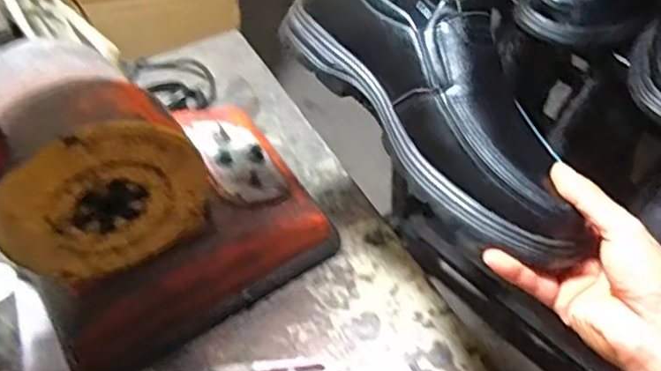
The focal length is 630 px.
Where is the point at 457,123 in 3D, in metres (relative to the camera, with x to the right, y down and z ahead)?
(0.075, -0.036, 0.364)

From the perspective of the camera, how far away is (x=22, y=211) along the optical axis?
42.7 centimetres

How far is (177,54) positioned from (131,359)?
407 millimetres

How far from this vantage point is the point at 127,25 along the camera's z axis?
0.844 meters

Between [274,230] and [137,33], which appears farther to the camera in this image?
[137,33]

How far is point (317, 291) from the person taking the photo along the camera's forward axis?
1.929 ft

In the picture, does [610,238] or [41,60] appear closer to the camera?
[610,238]

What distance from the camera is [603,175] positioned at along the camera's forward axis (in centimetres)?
67.7

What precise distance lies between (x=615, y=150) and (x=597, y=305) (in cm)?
37.8

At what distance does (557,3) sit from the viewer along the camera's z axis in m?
0.442

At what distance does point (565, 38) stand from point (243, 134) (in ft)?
1.034

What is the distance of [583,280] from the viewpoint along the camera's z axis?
1.153 feet

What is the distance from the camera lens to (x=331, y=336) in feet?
1.828

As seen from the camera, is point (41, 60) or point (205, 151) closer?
point (41, 60)

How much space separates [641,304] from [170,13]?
28.23 inches

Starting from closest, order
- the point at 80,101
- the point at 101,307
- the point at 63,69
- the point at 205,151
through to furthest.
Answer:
the point at 80,101 → the point at 63,69 → the point at 101,307 → the point at 205,151

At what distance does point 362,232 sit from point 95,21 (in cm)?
44.2

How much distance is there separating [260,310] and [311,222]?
92mm

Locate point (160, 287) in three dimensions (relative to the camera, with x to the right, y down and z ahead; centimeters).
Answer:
(-13.4, 8.3, 54.4)

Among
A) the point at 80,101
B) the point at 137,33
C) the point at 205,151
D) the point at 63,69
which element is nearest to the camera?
the point at 80,101

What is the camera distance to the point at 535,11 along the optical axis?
0.452 m

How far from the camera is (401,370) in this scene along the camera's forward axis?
0.533 m

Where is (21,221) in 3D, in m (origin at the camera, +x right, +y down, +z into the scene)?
(-0.187, 0.022, 0.432)
